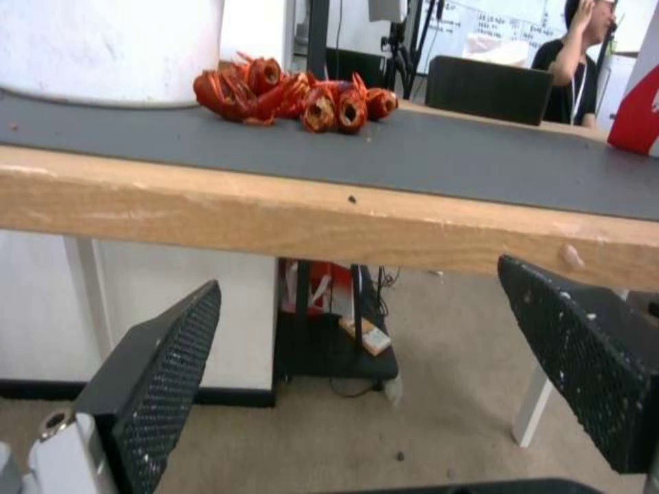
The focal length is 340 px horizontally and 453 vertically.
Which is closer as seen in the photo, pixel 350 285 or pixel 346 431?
pixel 346 431

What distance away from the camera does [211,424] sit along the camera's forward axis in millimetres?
1005

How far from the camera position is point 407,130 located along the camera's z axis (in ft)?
1.230

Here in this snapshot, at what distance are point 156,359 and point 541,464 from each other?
1294mm

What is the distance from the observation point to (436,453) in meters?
1.019

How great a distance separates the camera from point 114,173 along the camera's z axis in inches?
6.20

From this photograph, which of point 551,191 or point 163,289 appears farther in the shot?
point 163,289

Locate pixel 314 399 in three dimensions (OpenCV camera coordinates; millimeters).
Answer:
(-49, 377, 1116)

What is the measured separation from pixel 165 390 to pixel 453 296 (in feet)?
5.963

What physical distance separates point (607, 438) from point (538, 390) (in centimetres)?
113.1

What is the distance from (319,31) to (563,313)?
90.0 centimetres

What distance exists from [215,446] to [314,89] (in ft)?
2.952

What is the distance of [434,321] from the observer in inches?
60.89

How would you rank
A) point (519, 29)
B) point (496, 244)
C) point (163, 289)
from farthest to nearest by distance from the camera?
point (519, 29) > point (163, 289) > point (496, 244)

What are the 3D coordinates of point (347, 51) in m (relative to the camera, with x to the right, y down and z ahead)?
(0.139, -1.169, 2.615)

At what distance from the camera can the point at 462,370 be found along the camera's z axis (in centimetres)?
131.1

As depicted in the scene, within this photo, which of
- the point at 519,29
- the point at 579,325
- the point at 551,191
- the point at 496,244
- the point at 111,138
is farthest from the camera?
the point at 519,29

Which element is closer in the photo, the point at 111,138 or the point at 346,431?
the point at 111,138

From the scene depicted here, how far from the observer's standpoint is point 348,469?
3.103ft

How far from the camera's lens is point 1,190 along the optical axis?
5.75 inches

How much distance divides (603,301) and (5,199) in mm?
225

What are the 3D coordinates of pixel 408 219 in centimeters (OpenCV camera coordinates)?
(3.9, -1.1, 16.3)

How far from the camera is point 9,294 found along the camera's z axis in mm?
911
